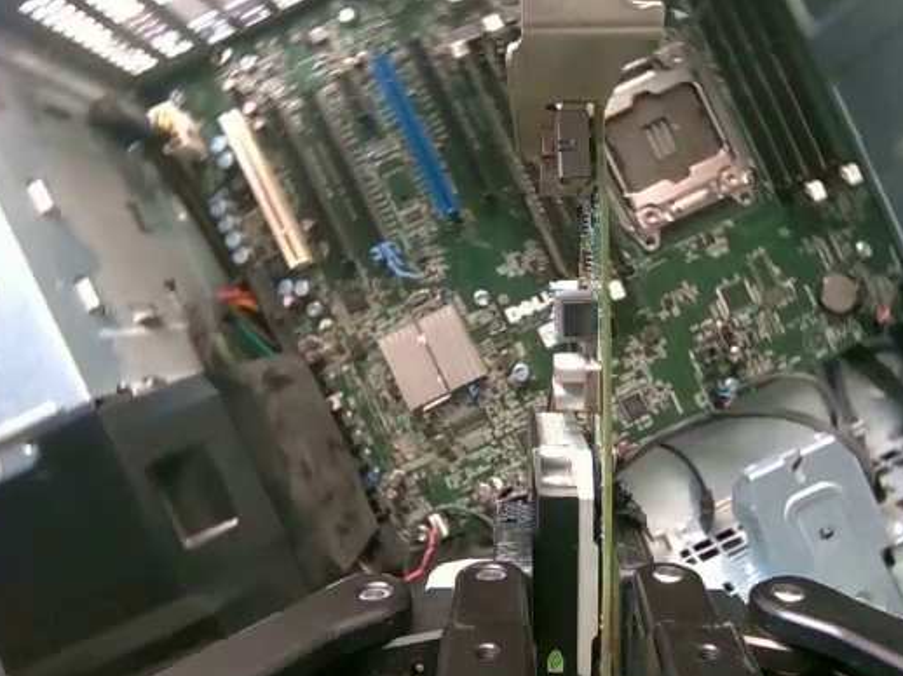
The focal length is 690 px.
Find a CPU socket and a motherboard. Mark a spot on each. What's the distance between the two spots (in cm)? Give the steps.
CPU socket: pixel (677, 147), depth ~ 36.0 cm
Motherboard: pixel (401, 248), depth ~ 36.2 cm
Difference across the image ~ 15.4 cm
Depth difference = 36.2 - 36.0 = 0.2 cm
Total distance = sqrt(difference across the image**2 + depth difference**2) = sqrt(15.4**2 + 0.2**2) = 15.4 cm
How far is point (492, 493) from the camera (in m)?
0.364
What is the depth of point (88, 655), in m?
0.220
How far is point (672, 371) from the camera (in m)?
0.365
